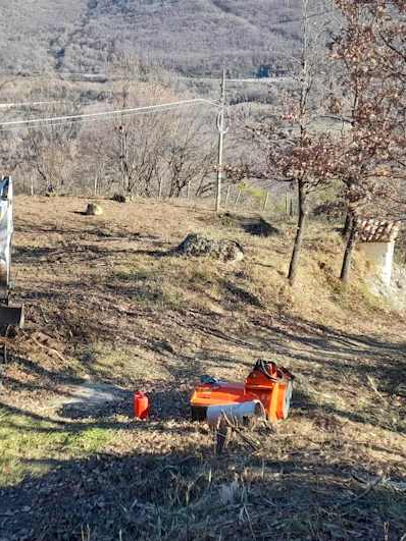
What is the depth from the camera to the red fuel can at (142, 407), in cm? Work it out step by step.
Opposite edges: (141, 391), (141, 420)
Physical size parallel to the image plane ≈ 37.0 cm
Size in the image = 420 − 391 = 29 px
Focal length ≈ 660 px
Depth = focal length × physical size / size in the image = 660 × 37.0 / 29 = 842.1 cm
